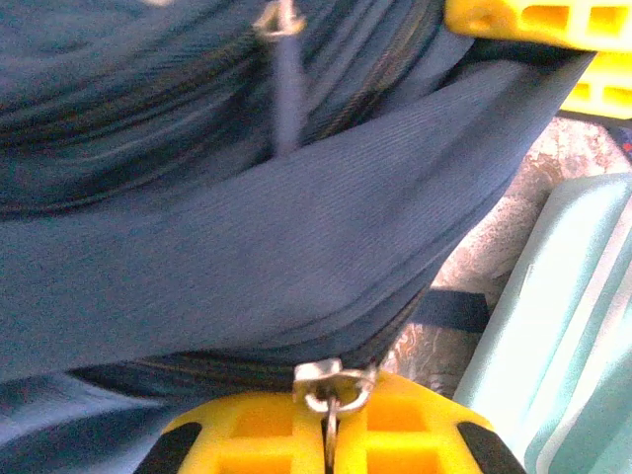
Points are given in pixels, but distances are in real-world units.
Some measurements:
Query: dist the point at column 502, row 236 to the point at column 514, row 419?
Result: 11.5 centimeters
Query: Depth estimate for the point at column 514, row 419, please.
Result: 19.5 centimeters
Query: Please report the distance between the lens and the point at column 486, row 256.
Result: 25.1 centimeters
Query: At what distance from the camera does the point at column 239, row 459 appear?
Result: 5.9 centimeters
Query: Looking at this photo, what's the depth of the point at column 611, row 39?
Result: 9.2 centimeters
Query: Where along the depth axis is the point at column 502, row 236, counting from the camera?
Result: 25.8 centimeters
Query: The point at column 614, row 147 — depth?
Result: 29.7 centimeters
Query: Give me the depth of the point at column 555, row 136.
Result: 28.8 centimeters
